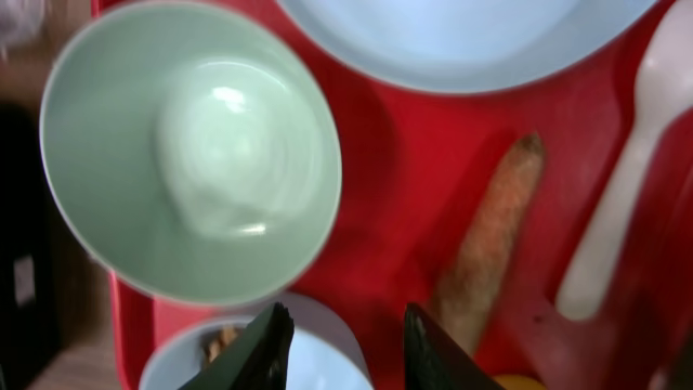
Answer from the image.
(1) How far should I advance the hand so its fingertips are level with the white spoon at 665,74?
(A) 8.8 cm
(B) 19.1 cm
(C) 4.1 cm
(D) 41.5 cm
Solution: (A) 8.8 cm
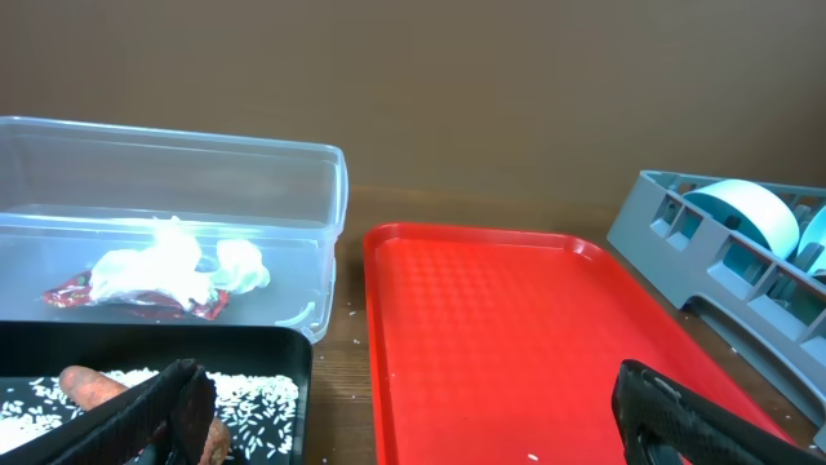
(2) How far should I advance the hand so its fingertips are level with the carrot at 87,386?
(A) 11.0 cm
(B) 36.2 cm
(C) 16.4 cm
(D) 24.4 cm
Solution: (A) 11.0 cm
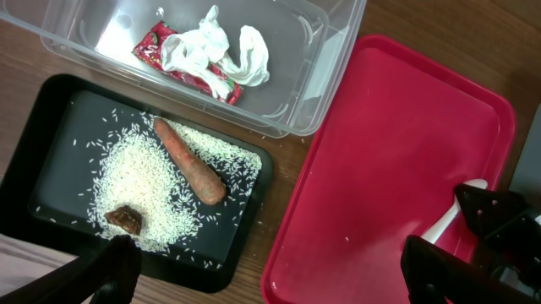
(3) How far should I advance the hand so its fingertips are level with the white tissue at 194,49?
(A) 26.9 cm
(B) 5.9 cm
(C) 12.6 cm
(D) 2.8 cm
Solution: (A) 26.9 cm
